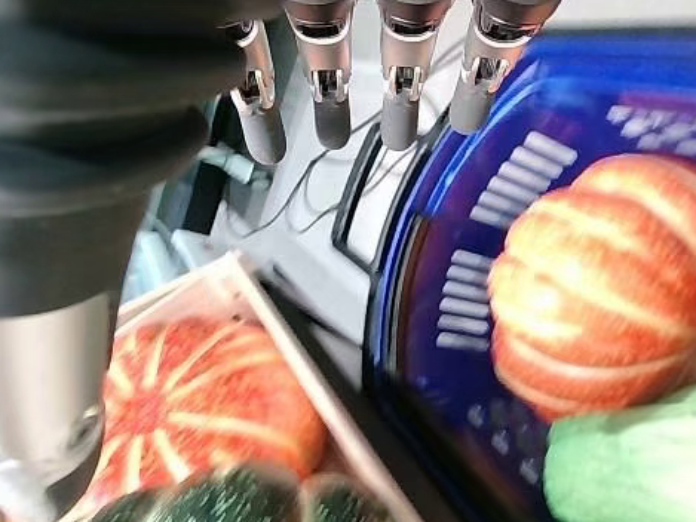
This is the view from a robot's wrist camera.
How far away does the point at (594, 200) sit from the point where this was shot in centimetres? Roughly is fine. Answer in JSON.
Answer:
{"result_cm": 28}
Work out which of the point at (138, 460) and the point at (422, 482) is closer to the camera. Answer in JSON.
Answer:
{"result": "point at (422, 482)"}
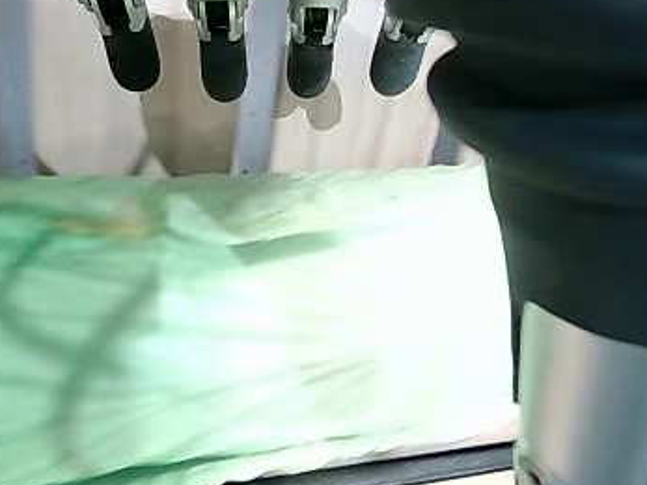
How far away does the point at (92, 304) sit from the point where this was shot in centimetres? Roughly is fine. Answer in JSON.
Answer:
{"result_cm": 17}
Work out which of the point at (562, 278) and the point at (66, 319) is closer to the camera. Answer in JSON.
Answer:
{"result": "point at (562, 278)"}
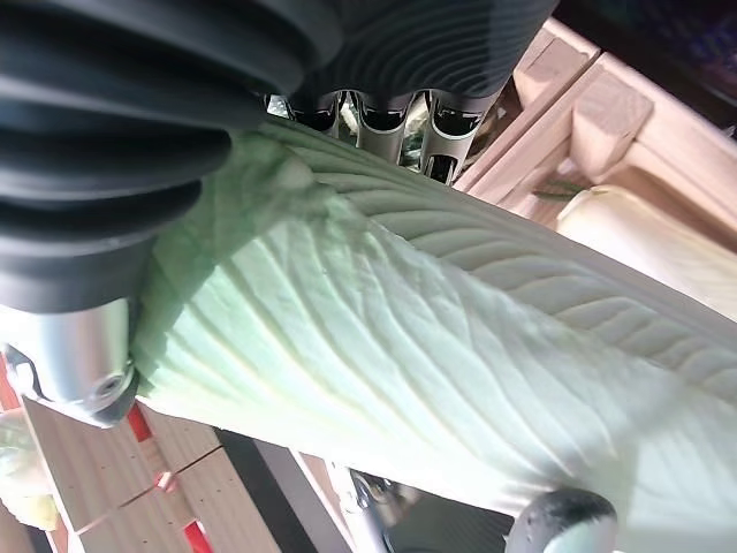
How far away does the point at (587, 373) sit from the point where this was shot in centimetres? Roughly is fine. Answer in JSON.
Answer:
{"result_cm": 9}
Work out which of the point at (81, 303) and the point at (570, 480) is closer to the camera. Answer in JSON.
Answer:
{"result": "point at (81, 303)"}
